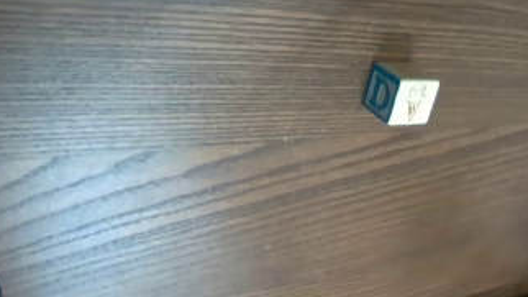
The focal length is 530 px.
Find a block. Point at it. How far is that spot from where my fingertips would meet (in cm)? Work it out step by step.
Where the fingertips would meet: at (265, 296), depth ~ 9.5 cm
Block: at (397, 92), depth ~ 30.6 cm
Forward = object depth - fingertip depth = 30.6 - 9.5 = 21.1 cm
Right of the fingertips ~ 7.4 cm
Down from the fingertips ~ -4.2 cm
Total distance = sqrt(forward**2 + right**2 + down**2) = sqrt(21.1**2 + 7.4**2 + (-4.2)**2) = 22.8 cm
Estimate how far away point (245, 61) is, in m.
0.290
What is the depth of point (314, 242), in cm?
37.7
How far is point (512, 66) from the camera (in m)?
0.385
